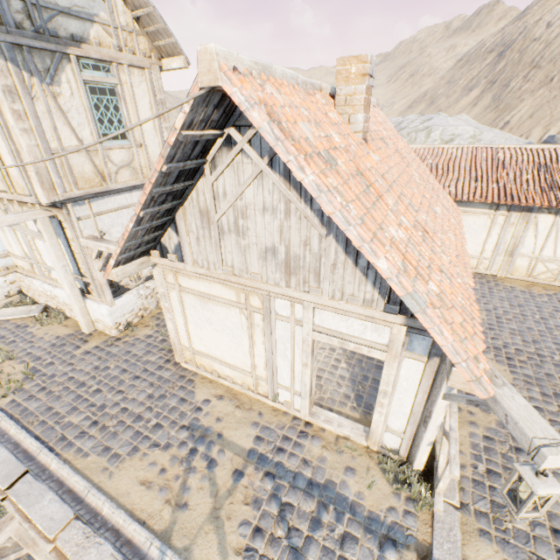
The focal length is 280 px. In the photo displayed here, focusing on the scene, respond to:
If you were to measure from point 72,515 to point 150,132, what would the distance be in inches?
349

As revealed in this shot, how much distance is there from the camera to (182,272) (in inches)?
222

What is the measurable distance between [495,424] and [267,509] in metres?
4.81

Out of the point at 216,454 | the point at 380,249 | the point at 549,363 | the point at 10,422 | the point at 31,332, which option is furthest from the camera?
the point at 31,332

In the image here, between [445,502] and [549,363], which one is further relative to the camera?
[549,363]

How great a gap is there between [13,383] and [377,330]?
28.3ft

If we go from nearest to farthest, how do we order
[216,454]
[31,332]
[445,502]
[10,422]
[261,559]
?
[261,559] → [445,502] → [216,454] → [10,422] → [31,332]

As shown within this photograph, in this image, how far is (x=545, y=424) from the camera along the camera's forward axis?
2623mm

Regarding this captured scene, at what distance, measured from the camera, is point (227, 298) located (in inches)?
213

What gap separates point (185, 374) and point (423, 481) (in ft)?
17.8

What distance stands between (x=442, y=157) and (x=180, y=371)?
13045mm

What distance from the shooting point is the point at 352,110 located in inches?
185

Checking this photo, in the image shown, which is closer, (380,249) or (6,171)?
(380,249)

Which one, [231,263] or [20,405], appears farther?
[20,405]

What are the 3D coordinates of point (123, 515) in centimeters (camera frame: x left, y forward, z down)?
(246, 440, 371)

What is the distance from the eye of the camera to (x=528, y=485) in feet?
8.87

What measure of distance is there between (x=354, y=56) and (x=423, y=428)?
19.6ft

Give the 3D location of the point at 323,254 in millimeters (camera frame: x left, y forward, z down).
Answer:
(-603, 3900, -360)

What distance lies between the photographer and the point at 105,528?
4.30 metres

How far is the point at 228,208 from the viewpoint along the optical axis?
4.34m

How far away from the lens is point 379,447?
5.20m

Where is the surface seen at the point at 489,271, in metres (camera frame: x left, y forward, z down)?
(-8.43, 11.27, -0.33)

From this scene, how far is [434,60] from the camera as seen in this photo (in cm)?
7506
